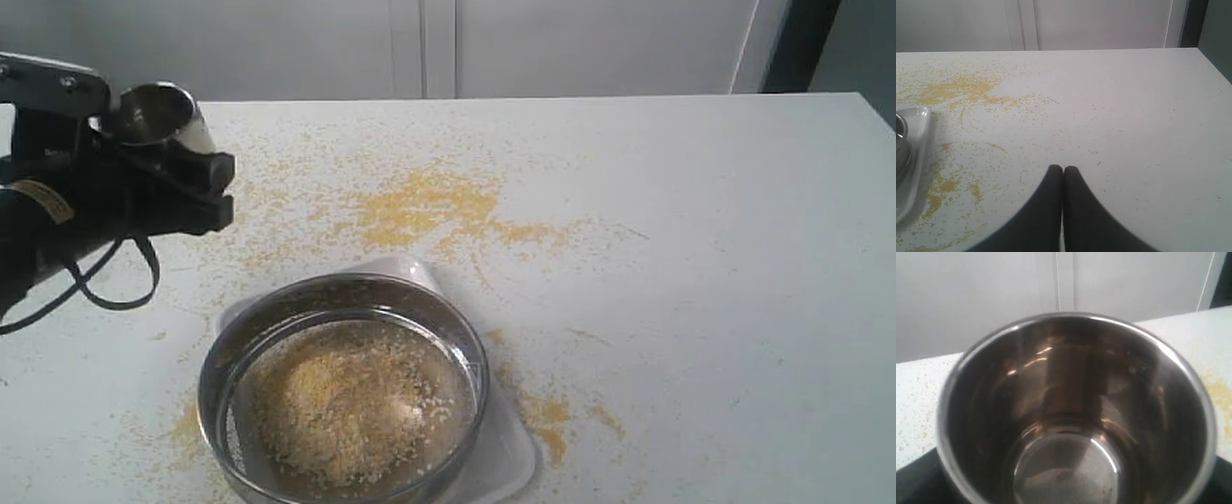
the tray located at <917, 158> horizontal side vs hand: Left.
remaining stroke from fingertips to the tray located at <917, 158>: 23.8 centimetres.
